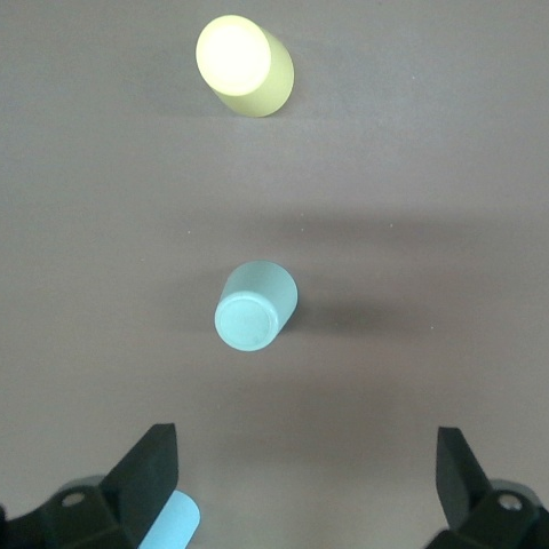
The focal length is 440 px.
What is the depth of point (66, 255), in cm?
45.8
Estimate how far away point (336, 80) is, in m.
0.410
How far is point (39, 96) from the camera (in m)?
0.417
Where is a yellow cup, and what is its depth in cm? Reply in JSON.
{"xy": [244, 63], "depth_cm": 33.3}
